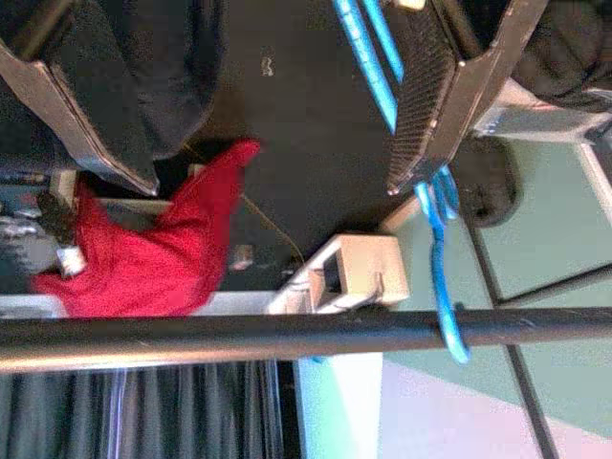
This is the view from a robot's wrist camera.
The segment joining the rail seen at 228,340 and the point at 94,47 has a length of 11.4 cm.
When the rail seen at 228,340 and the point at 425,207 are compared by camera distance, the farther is the point at 425,207.
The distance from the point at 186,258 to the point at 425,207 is 112.6 cm.
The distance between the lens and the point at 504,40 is 6.5 cm.
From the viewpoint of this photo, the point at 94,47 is 7.8 cm away.
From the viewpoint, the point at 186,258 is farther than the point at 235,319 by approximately 106.0 cm.
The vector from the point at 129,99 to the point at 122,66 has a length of 0.8 cm.
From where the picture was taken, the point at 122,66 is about 9.0 cm away.
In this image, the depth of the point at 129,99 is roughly 9.4 cm.
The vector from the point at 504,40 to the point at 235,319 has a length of 13.7 cm.
